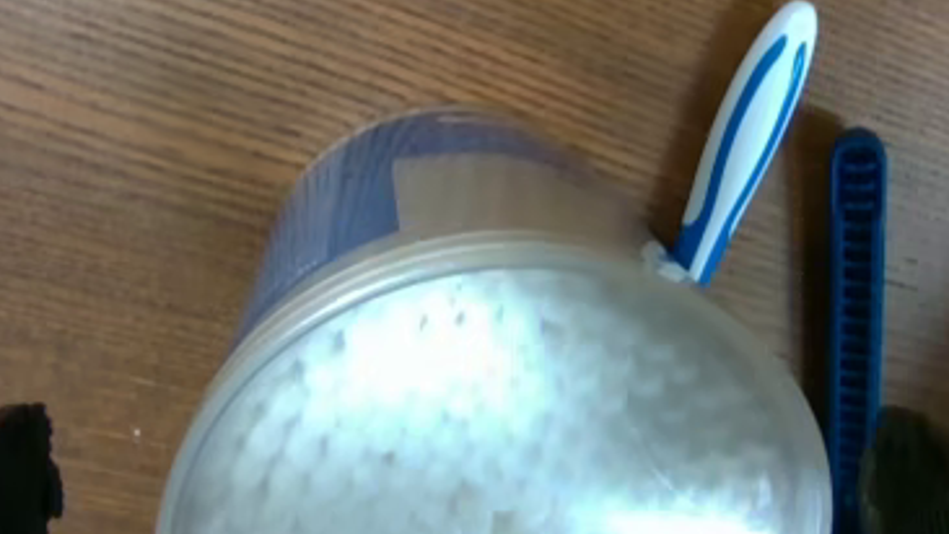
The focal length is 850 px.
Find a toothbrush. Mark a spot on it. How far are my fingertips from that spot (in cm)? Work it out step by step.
Where the fingertips would meet: at (455, 447), depth ≈ 9.5 cm
Toothbrush: at (758, 107), depth ≈ 16.6 cm
Forward = object depth - fingertip depth = 16.6 - 9.5 = 7.1 cm
Right of the fingertips ≈ 5.9 cm
Down from the fingertips ≈ -4.2 cm
Straight-line distance = sqrt(forward^2 + right^2 + down^2) = sqrt(7.1^2 + 5.9^2 + (-4.2)^2) = 10.1 cm
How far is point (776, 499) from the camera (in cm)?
10.6
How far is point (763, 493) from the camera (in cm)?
10.6
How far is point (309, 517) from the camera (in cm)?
10.0
